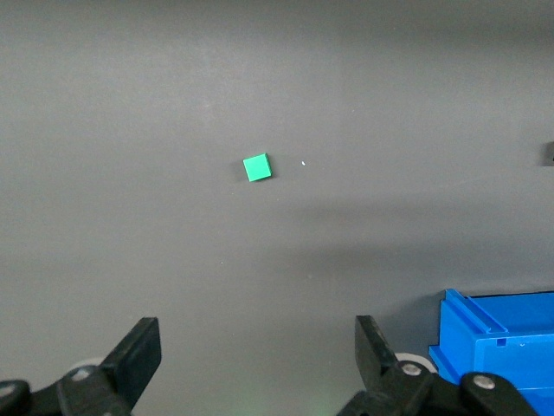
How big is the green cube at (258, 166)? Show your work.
True size ≈ 3.8 cm
Edge pixels: (245, 170), (268, 164)
Apparent size = √((268 − 245)² + (170 − 164)²) = 24 px
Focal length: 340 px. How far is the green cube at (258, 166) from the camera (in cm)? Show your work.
Distance from the camera = focal length × true size ÷ apparent size = 340 × 3.8 ÷ 24 = 53.8 cm
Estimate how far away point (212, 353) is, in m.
0.632
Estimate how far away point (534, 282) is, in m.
0.597
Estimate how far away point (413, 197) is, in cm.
56.3
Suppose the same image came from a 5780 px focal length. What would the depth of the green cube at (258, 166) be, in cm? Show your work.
Distance from the camera = focal length × true size ÷ apparent size = 5780 × 3.8 ÷ 24 = 915.2 cm
